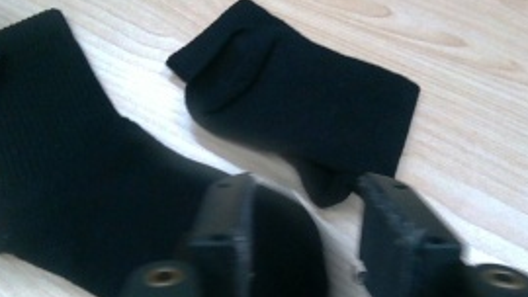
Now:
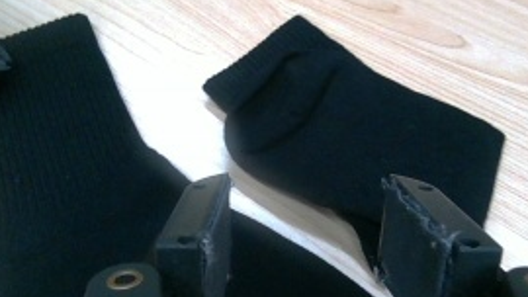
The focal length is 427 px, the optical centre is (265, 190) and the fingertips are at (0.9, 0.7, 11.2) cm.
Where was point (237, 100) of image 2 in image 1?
[194, 71]
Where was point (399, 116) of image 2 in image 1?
[332, 77]
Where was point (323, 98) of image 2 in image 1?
[267, 65]
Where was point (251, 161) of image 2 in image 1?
[209, 120]
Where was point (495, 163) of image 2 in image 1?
[412, 109]
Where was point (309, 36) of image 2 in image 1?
[254, 14]
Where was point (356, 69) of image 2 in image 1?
[295, 40]
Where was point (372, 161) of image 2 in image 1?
[309, 113]
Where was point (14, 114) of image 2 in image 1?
[6, 97]
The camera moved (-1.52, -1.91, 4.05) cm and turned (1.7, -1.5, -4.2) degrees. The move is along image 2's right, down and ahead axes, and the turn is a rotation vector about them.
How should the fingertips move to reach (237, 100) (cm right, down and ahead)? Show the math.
In image 1: (194, 71)
Lens distortion: small
Corrected for the turn = (194, 71) rotated by (-1.7, 1.5, 4.2) degrees = (214, 81)
Shift in x = 214 − 237 = -23 px
Pixels from centre = 214 − 265 = -51 px
Depth = (focal length × move right − pixels from centre × move ahead) / shift = (427 × (-1.52) − (-51) × 4.05) / (-23) = (-649.04 − (-206.55)) / (-23) = -442.49 / (-23) = 19.2 cm
Right of the camera = (x − centre x) × depth / focal length = (237 − 265) × 19.2 / 427 = -1.3 cm
Down from the camera = (y − centre y) × depth / focal length = (100 − 190) × 19.2 / 427 = -4.0 cm
From the fingertips = (right, down, depth) − fingertips = (-1.3, -4.0, 19.2) − (0.9, 0.7, 11.2) = (-2.2, -4.7, 8.0) cm
Between the fingers? no
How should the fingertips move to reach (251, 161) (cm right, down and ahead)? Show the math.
In image 1: (209, 120)
Lens distortion: small
Corrected for the turn = (209, 120) rotated by (-1.7, 1.5, 4.2) degrees = (225, 130)
Shift in y = 130 − 161 = -31 px
Pixels from centre = 130 − 190 = -60 px
Depth = (focal length × move down − pixels from centre × move ahead) / shift = (427 × (-1.91) − (-60) × 4.05) / (-31) = (-815.57 − (-243)) / (-31) = -572.57 / (-31) = 18.5 cm
Right of the camera = (x − centre x) × depth / focal length = (251 − 265) × 18.5 / 427 = -0.6 cm
Down from the camera = (y − centre y) × depth / focal length = (161 − 190) × 18.5 / 427 = -1.3 cm
From the fingertips = (right, down, depth) − fingertips = (-0.6, -1.3, 18.5) − (0.9, 0.7, 11.2) = (-1.5, -2.0, 7.3) cm
Between the fingers? no
